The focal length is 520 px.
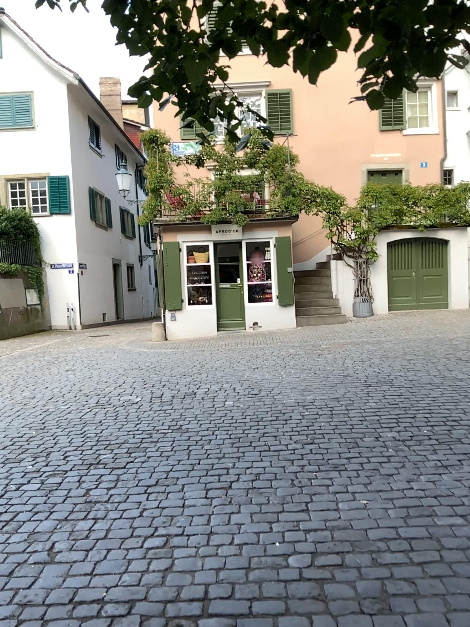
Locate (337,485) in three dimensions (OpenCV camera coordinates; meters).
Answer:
(0.71, 1.21, 3.65)

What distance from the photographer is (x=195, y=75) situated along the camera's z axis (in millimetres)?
2232

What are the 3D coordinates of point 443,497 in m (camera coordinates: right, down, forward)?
(1.34, 1.20, 3.35)

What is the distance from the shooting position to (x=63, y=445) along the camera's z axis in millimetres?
4883

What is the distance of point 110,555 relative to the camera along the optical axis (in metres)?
2.89

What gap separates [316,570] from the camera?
104 inches

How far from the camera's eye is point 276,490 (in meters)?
3.63

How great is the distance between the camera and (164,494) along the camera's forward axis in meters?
3.66

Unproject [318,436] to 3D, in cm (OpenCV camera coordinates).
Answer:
(74, 112, 469)

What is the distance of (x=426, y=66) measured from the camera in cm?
238

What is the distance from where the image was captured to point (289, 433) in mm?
4816

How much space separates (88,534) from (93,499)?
507 millimetres

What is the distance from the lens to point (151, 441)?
16.0ft

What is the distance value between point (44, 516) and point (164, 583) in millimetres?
1213

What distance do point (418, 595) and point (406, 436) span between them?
2185mm
